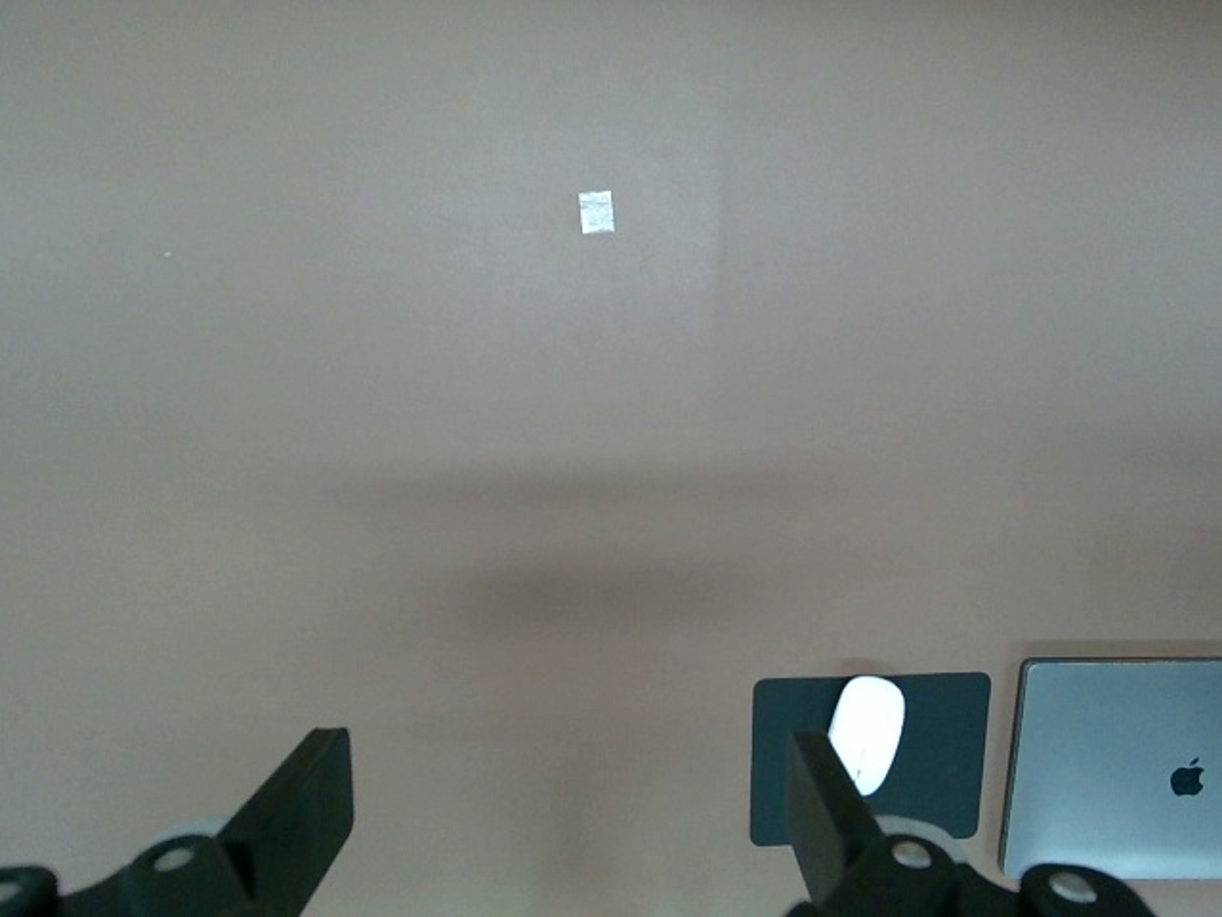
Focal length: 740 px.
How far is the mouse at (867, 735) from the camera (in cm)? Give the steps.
True size ≈ 6.2 cm
Opposite edges: (830, 725), (898, 744)
Size in the image = √((898 - 830)² + (744 - 725)²) = 71 px
Distance = focal length × true size / size in the image = 740 × 6.2 / 71 = 64.6 cm
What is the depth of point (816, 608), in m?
0.62
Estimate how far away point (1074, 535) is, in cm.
61.2
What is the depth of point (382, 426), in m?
0.58
